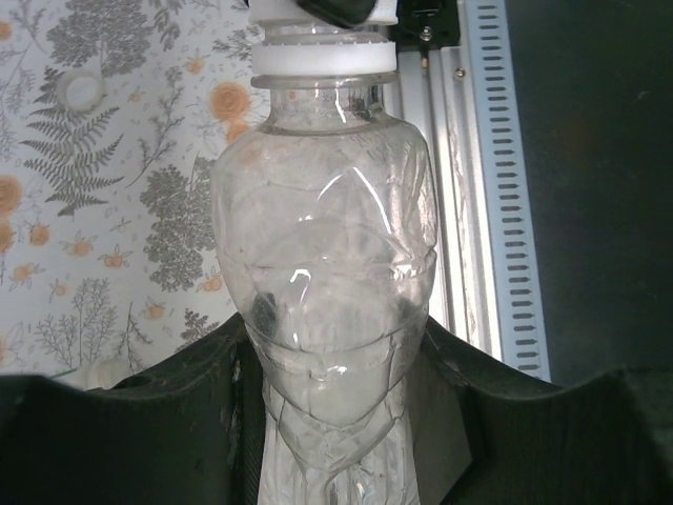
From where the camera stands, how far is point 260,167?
0.08 metres

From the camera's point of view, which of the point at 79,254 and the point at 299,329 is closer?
the point at 299,329

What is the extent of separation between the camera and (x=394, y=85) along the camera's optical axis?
0.41 m

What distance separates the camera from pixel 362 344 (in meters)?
0.09

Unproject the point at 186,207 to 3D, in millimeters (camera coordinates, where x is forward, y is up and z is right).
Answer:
(389, 43, -138)

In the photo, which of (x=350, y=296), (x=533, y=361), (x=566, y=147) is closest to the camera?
(x=350, y=296)

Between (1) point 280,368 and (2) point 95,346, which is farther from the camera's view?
(2) point 95,346

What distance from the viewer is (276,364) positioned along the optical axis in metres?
0.09

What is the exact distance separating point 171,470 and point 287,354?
31 millimetres

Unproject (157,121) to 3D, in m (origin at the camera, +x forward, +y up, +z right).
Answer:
(0.402, 0.129, -0.172)

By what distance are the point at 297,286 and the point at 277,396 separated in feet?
0.10

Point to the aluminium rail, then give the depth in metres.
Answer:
[472, 210], 0.384 metres

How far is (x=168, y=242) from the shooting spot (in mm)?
384

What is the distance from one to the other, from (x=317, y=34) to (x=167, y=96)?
38.4 cm

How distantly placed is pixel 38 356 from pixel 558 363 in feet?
1.54

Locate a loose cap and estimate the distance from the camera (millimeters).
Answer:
[78,89], 408 millimeters

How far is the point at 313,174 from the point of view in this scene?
0.08 metres

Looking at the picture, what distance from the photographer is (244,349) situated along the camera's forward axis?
0.10 m

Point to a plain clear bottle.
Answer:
(326, 263)

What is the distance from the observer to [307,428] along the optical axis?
0.306 ft
